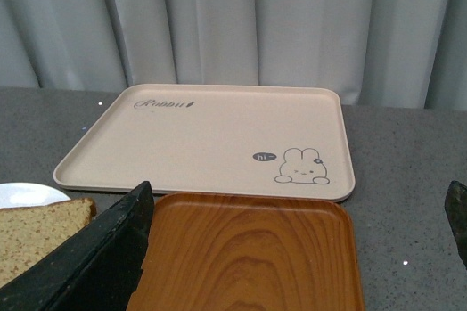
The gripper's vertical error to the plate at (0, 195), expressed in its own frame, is 0.220 m down.
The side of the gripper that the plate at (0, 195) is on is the left.
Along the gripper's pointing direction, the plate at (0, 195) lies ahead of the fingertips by 0.226 m.
